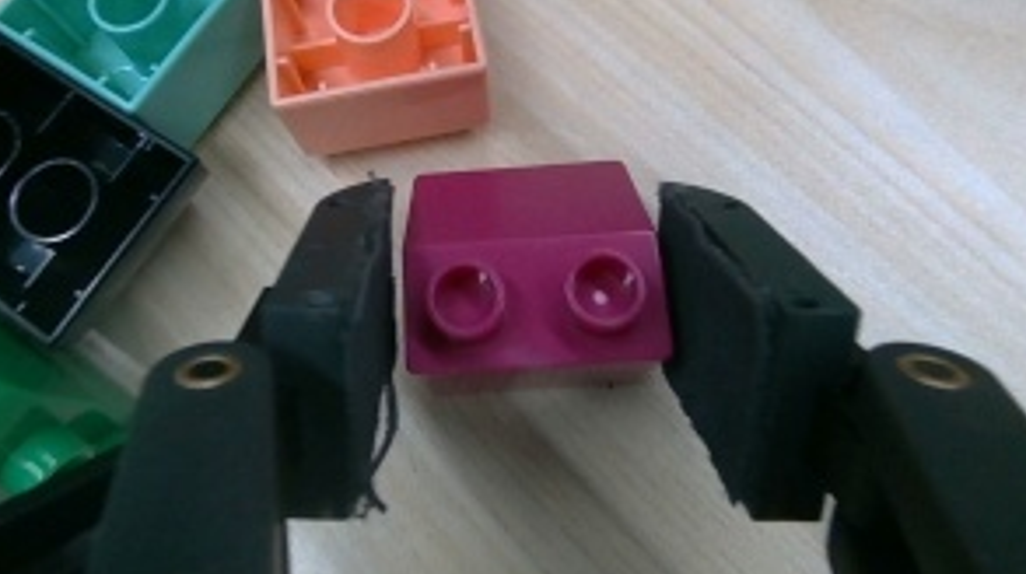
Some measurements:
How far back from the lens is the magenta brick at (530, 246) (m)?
about 0.087 m

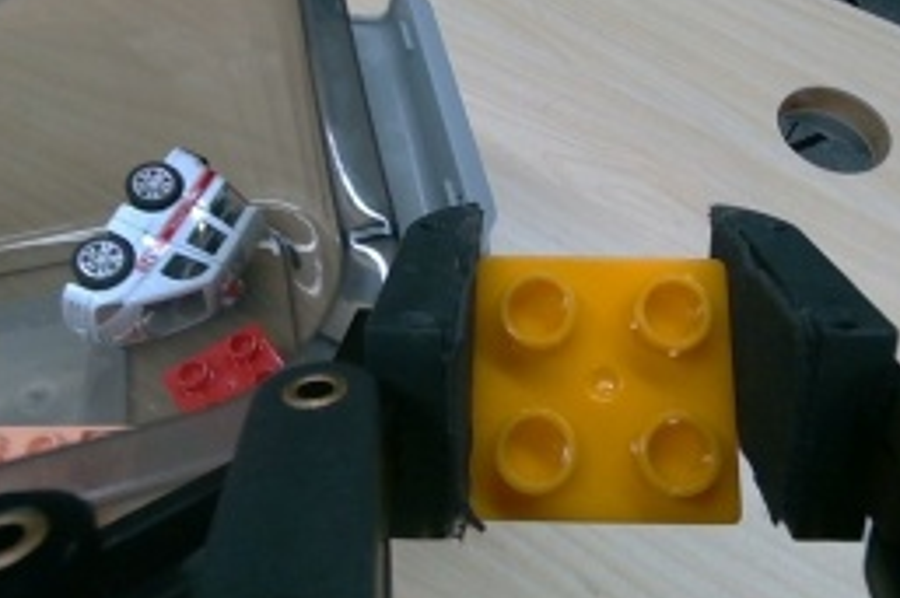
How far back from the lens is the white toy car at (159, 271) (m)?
about 0.226 m

